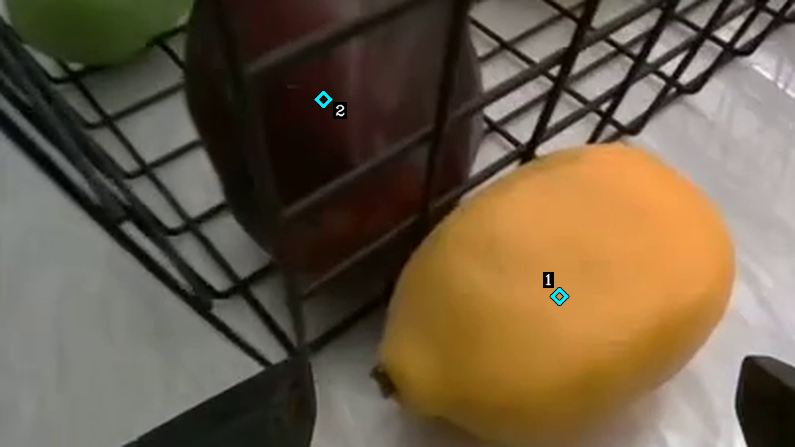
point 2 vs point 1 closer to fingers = point 1
